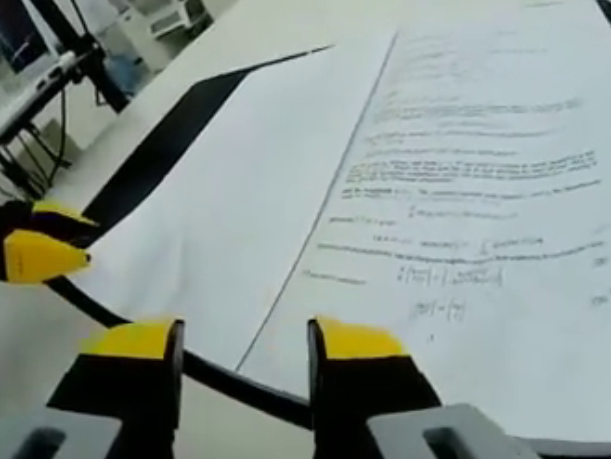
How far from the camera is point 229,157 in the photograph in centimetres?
30.2

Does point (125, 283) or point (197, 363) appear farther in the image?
point (125, 283)

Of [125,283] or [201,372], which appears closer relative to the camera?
[201,372]

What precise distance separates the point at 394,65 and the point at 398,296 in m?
0.19

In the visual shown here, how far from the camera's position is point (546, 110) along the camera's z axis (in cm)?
17.8

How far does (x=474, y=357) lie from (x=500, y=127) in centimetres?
12.3

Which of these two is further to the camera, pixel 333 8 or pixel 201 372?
pixel 333 8

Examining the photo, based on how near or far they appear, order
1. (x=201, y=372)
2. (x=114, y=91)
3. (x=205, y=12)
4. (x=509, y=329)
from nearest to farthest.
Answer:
(x=509, y=329), (x=201, y=372), (x=114, y=91), (x=205, y=12)

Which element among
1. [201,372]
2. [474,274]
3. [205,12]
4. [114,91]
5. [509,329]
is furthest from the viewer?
[205,12]

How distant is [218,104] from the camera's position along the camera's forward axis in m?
0.40

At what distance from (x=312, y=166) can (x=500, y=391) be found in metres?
0.17

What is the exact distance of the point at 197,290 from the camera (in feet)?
0.69

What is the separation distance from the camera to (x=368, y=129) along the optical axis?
0.24 m

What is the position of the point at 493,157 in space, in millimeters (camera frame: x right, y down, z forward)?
(95, -31, 179)

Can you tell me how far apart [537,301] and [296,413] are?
4.04 inches

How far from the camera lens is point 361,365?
0.09m

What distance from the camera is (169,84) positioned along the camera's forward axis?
21.48 inches

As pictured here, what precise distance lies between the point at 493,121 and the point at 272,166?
5.75 inches

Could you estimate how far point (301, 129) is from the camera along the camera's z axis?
10.92 inches

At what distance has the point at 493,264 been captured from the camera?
14.5 cm

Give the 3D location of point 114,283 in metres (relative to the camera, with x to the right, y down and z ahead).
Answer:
(-0.131, 0.042, 0.251)

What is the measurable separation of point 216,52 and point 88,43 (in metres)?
0.24

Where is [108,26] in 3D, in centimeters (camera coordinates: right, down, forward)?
(-209.0, -214.1, 341.5)
